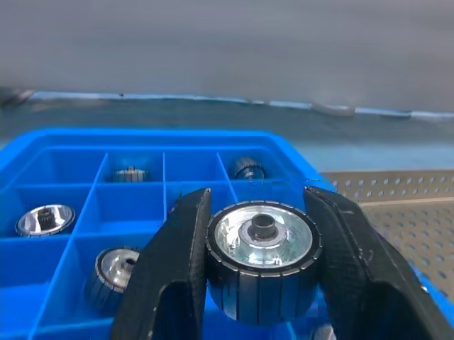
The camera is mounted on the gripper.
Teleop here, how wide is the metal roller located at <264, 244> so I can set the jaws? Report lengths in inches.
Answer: 1.1
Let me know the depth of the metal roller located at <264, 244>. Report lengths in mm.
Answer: 76
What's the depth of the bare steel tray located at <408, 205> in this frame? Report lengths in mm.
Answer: 298
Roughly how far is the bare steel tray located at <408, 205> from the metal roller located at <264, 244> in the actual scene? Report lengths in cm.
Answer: 29.1
